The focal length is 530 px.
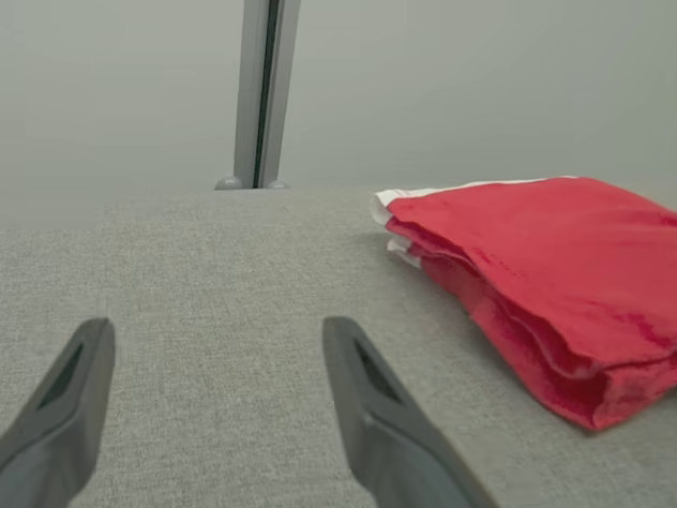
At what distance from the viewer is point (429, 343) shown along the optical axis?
25.4cm

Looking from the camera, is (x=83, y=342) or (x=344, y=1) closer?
(x=83, y=342)

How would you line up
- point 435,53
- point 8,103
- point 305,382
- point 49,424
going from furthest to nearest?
1. point 435,53
2. point 8,103
3. point 305,382
4. point 49,424

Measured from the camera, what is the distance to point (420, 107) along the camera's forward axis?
76.7cm

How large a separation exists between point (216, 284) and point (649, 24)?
0.796 m

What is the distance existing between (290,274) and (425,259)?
0.071 metres

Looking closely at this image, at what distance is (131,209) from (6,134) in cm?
37.6

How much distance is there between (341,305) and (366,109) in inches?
20.53

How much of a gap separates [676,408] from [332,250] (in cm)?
17.7

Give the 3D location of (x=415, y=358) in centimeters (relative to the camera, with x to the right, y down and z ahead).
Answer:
(3.4, 4.7, 24.3)

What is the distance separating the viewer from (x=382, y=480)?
79 millimetres

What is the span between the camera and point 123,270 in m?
0.270

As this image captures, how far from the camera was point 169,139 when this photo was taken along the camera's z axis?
0.675m

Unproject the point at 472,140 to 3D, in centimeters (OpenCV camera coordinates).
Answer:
(18.8, -16.0, 82.3)

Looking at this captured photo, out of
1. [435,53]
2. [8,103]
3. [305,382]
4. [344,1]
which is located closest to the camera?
[305,382]

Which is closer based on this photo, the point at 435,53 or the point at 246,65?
the point at 246,65

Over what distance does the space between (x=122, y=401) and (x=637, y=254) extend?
0.243 metres

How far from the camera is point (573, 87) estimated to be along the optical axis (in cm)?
83.2

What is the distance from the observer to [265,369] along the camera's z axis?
0.219 m

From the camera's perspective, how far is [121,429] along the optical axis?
17.9cm

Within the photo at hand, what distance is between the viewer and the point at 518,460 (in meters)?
0.204

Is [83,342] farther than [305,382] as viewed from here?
No

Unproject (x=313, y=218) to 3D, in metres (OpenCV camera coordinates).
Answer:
(-0.017, -0.024, 0.366)
